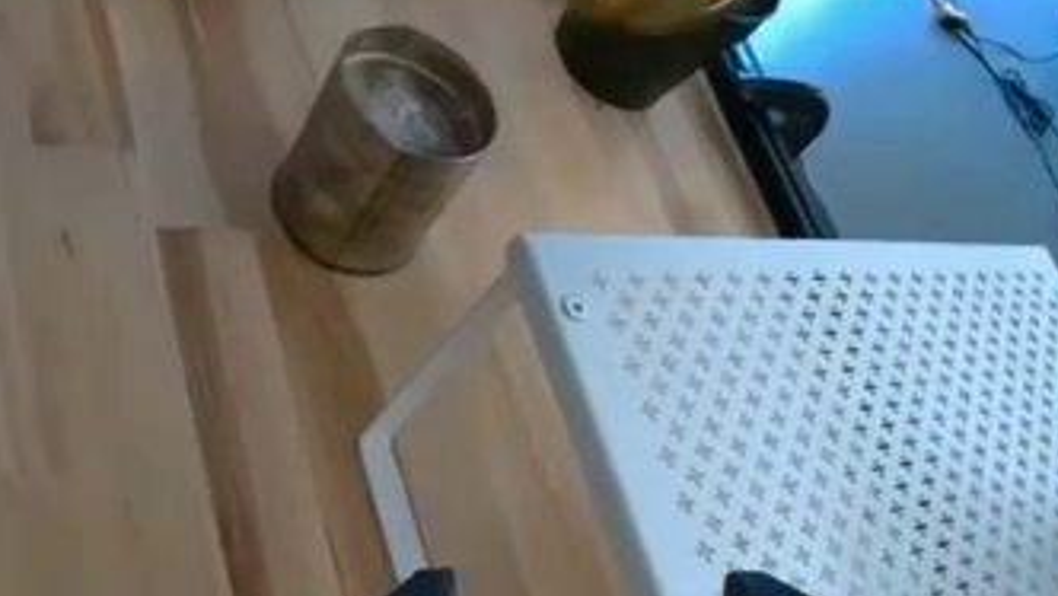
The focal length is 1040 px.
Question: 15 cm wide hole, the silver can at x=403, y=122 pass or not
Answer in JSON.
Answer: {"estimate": true}

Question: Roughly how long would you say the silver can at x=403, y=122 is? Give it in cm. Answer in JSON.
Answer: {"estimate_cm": 11}

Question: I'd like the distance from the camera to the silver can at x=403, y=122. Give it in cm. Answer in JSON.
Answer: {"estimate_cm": 45}

